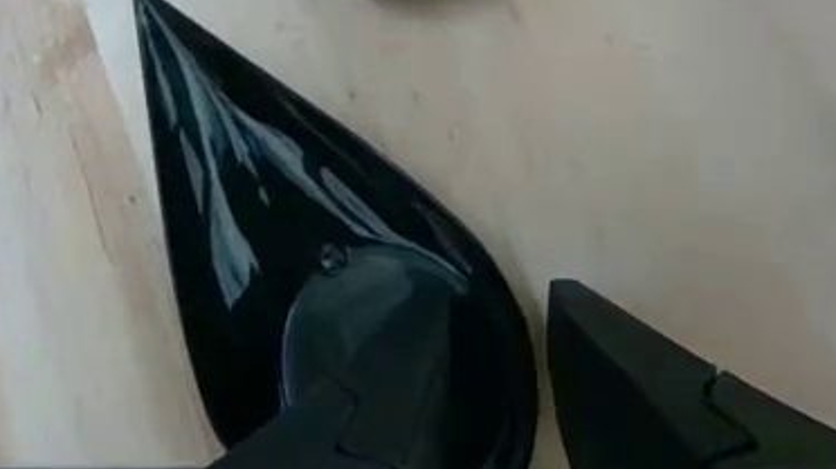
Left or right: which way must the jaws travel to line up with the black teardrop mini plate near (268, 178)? left
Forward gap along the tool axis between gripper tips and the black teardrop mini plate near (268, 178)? ~1.1 centimeters
